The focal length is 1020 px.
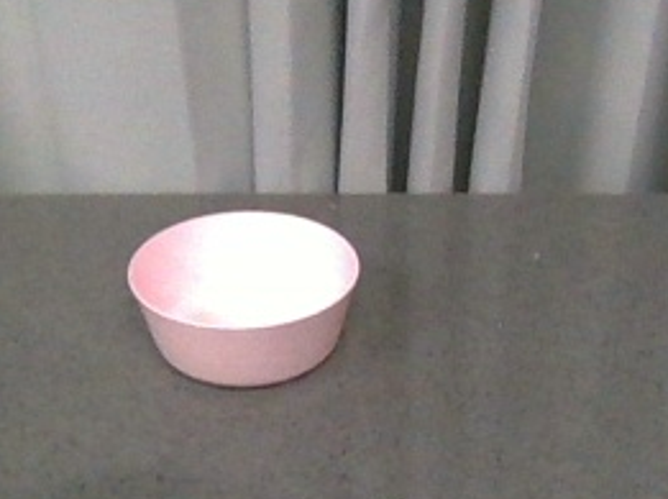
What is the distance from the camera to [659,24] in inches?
26.30

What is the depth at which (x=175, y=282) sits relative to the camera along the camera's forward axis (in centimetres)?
56.8

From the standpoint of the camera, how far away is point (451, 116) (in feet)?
2.29

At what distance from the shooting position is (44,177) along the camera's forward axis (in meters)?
0.74

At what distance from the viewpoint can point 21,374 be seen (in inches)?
20.69

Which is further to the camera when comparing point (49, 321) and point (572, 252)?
point (572, 252)

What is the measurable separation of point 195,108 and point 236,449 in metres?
0.30

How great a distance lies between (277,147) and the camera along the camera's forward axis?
705 millimetres

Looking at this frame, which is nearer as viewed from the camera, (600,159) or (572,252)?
(572,252)

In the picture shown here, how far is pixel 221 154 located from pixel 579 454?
1.154ft

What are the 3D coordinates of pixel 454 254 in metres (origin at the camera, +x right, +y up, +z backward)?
(0.075, -0.004, -0.645)

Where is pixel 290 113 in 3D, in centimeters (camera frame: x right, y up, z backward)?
(-2.9, 8.9, -68.9)

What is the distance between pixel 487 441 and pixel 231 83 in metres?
0.33

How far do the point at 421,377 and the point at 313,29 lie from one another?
258 mm

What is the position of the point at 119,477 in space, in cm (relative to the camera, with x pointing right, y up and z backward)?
(-9.8, -10.3, -45.5)

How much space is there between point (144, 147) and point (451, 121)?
0.695ft

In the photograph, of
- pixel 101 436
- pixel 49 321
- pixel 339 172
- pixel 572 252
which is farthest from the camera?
pixel 339 172

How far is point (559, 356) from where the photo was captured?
54.4 cm

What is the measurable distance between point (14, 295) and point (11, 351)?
0.06 metres

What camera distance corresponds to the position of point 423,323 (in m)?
0.57

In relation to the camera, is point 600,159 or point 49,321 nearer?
point 49,321

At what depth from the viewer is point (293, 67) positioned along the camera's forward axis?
67.3 centimetres

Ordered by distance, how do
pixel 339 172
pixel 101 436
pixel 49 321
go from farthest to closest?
pixel 339 172, pixel 49 321, pixel 101 436
